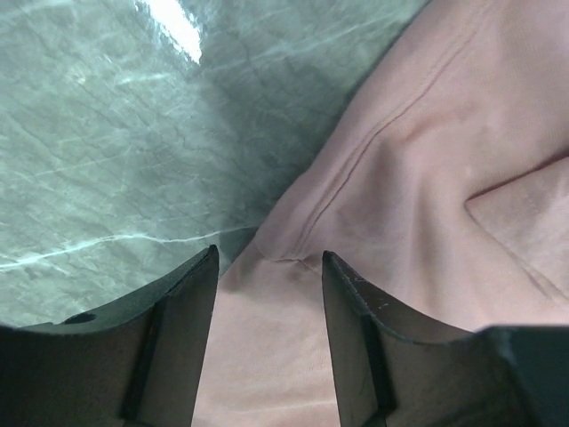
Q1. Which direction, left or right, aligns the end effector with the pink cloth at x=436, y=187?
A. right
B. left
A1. A

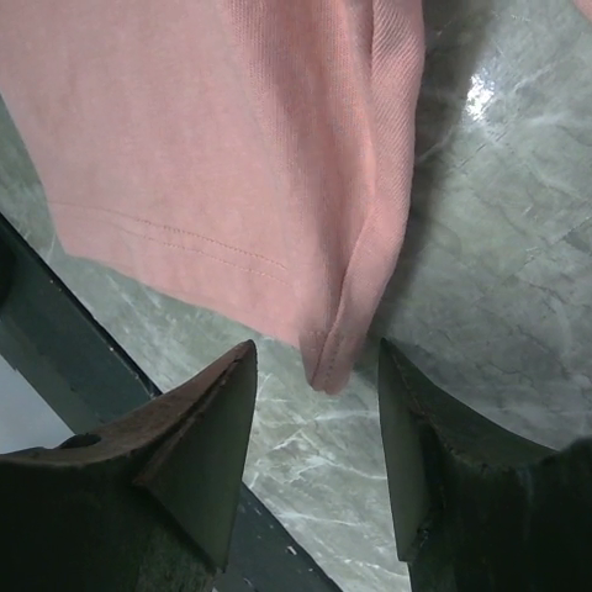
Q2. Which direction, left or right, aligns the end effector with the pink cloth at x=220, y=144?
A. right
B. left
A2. B

